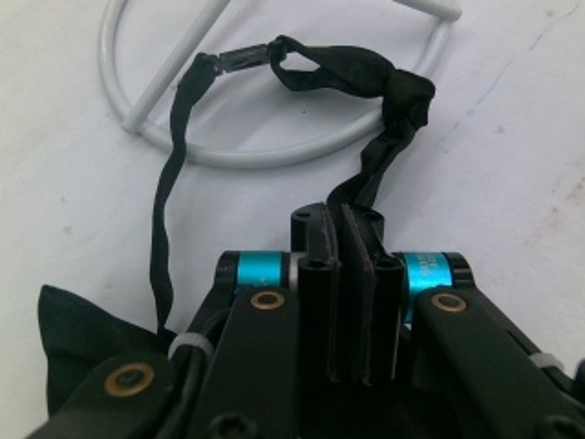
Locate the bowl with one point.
There isn't a bowl in this view.
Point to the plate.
There isn't a plate in this view.
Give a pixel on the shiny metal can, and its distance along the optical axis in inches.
This image doesn't seem to have a shiny metal can in it.
